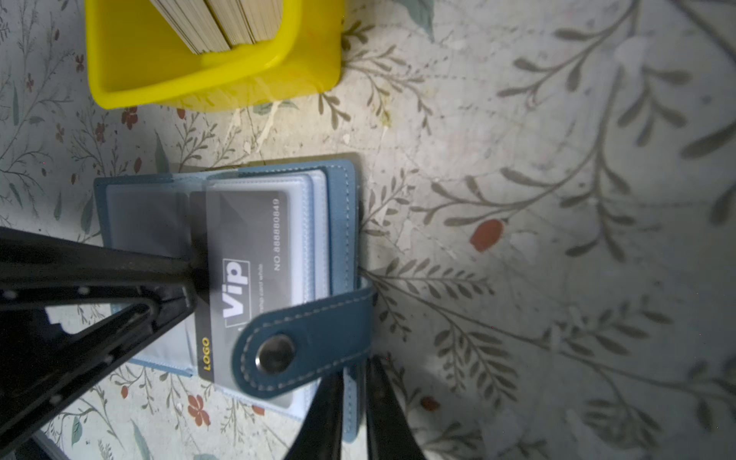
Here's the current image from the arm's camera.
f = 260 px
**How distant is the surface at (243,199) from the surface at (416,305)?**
7.4 centimeters

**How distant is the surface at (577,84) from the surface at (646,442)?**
9.4 centimeters

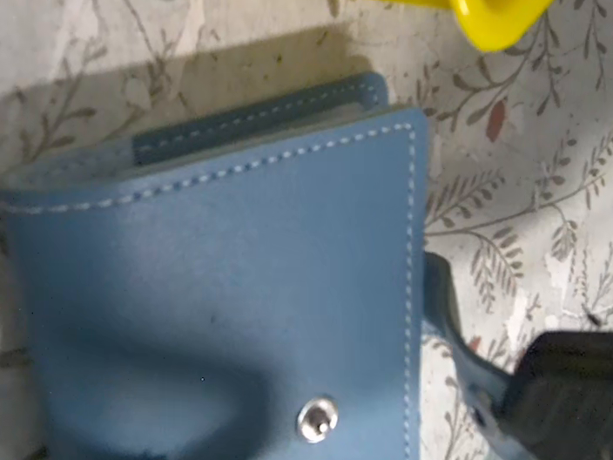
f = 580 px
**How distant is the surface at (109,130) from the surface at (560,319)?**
17.5 centimeters

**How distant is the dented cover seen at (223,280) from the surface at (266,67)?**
4.3 centimeters

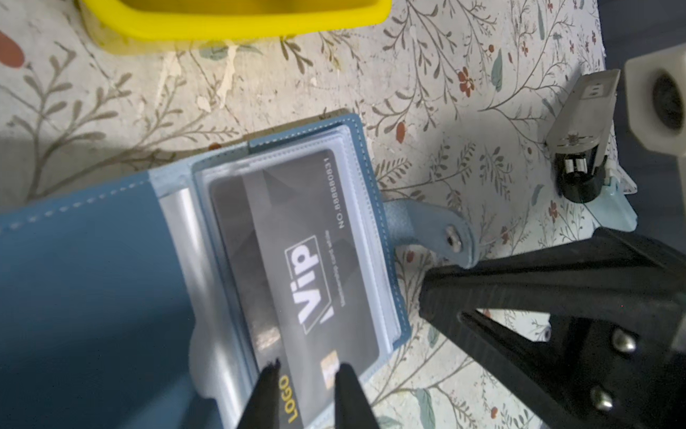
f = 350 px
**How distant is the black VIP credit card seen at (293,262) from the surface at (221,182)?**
3.5 centimeters

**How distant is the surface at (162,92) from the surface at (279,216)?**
5.2 centimeters

